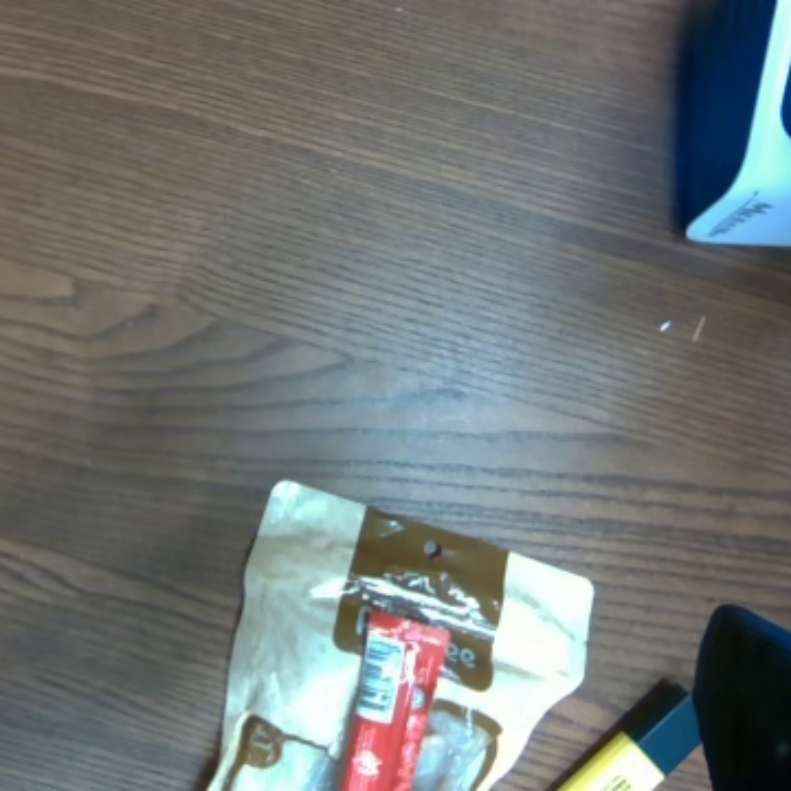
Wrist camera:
Question: Which lies nearer to the arm's fingertips, the snack bag @ (348, 561) or the yellow highlighter @ (644, 750)?
Answer: the snack bag

